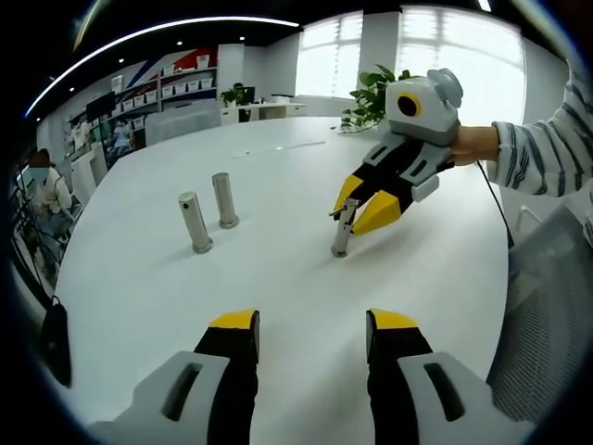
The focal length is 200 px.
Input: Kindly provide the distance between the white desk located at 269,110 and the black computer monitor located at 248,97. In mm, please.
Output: 459
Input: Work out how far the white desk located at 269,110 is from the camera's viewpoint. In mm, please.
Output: 3027
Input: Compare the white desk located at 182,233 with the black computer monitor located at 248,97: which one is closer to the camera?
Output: white desk
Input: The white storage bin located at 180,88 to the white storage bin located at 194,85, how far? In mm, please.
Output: 337
